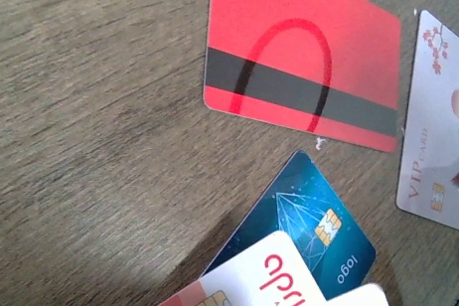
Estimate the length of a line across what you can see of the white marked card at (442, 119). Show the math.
Actual size ≈ 8.6 cm
Opposite edges: (430, 219), (453, 33)
Size in the image = √((453 - 430)² + (219 - 33)²) = 187 px
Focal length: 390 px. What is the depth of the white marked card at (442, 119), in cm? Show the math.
Distance from the camera = focal length × actual size / size in the image = 390 × 8.6 / 187 = 17.9 cm
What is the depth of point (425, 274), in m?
0.163
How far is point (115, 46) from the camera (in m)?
0.095
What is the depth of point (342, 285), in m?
0.135
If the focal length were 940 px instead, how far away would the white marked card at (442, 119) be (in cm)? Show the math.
Distance from the camera = focal length × actual size / size in the image = 940 × 8.6 / 187 = 43.2 cm
